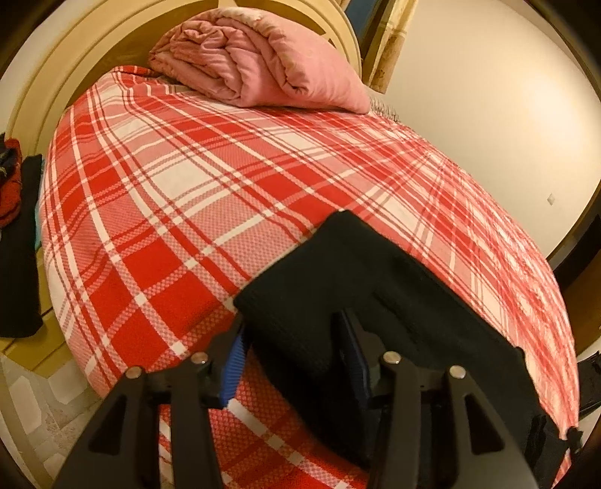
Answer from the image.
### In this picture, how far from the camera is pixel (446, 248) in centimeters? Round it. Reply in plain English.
24 cm or so.

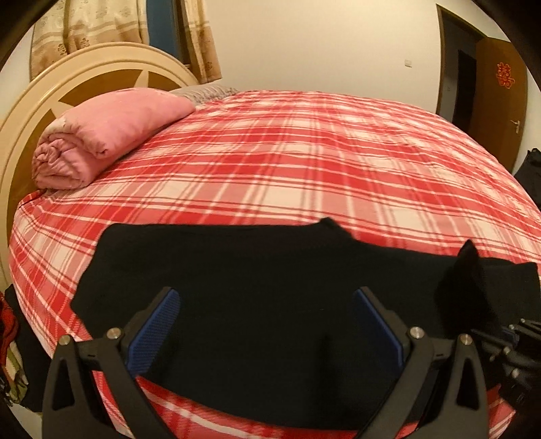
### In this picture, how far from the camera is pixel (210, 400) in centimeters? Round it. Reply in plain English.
10 cm or so.

